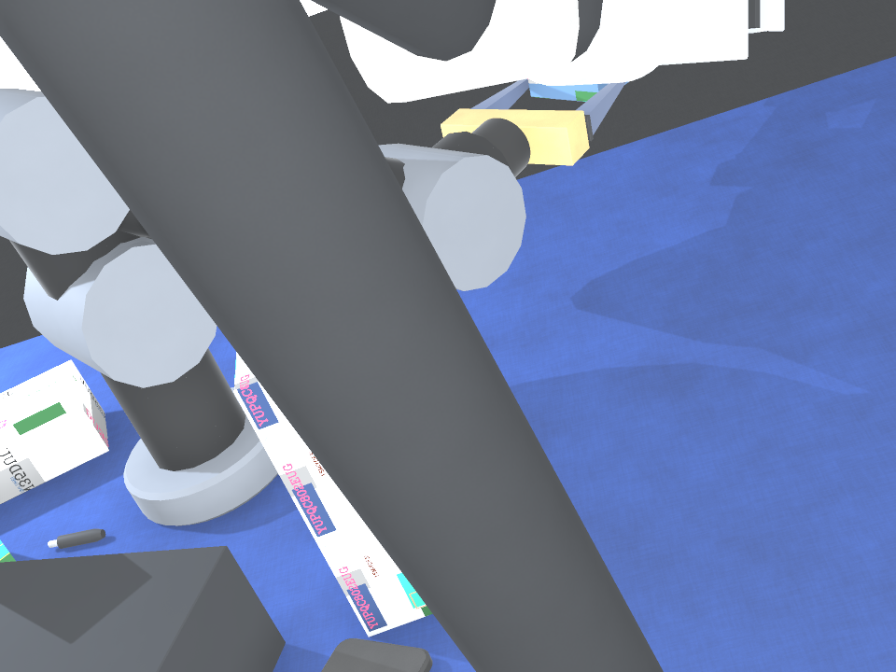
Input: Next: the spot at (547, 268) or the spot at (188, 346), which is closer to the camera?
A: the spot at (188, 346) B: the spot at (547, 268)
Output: A
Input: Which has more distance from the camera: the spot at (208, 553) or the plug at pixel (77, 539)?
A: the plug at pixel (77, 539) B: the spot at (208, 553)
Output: A
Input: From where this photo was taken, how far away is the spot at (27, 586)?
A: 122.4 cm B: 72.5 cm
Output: B
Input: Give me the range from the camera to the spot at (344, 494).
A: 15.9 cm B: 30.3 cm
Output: B
